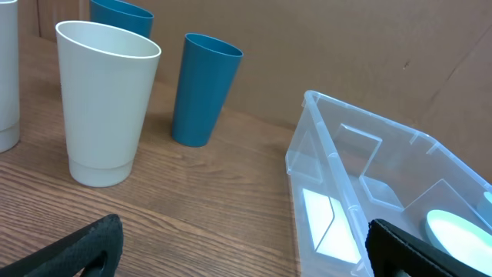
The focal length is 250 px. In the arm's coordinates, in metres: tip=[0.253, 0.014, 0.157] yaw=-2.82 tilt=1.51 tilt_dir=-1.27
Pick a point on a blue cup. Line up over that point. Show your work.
Blue cup: pixel (211, 61)
Where the gripper would land: below the picture
Offset right in the picture ≈ -0.046 m
Offset up in the picture ≈ 0.281 m
Picture right, in the arm's axes = (cos(yaw), sin(yaw)) = (cos(-2.82), sin(-2.82)) = (-0.949, -0.316)
Picture up, in the arm's axes = (-sin(yaw), cos(yaw)) = (0.316, -0.949)
Move = offset right * picture right + offset up * picture up = -0.046 * (-0.949, -0.316) + 0.281 * (0.316, -0.949) = (0.132, -0.252) m
New position = tip + move = (0.253, 0.014) + (0.132, -0.252) = (0.385, -0.238) m
Length of the move = sqrt(0.132^2 + (-0.252)^2) = 0.284 m
Already lined up (within 0.02 m)? 0.284 >= 0.02, so no
